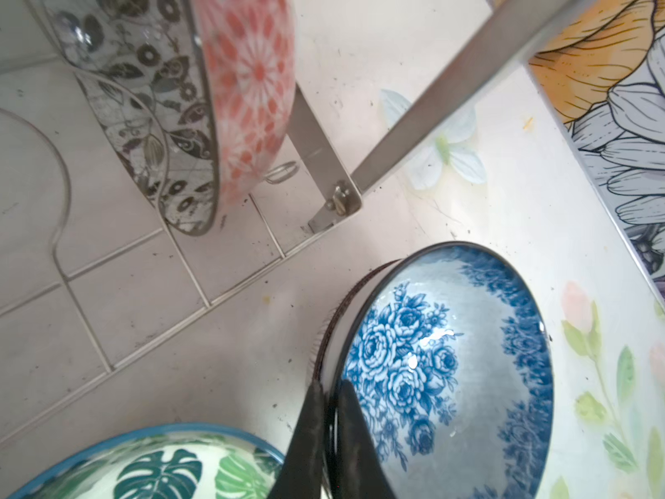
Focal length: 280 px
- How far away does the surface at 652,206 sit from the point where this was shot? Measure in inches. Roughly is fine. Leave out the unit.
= 14
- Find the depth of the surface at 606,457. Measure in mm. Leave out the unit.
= 246
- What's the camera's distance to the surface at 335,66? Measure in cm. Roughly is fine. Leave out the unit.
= 21
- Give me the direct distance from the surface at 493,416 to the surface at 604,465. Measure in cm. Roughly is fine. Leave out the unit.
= 20
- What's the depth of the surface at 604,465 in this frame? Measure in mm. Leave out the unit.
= 243
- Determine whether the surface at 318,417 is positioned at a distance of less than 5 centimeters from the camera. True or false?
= False.
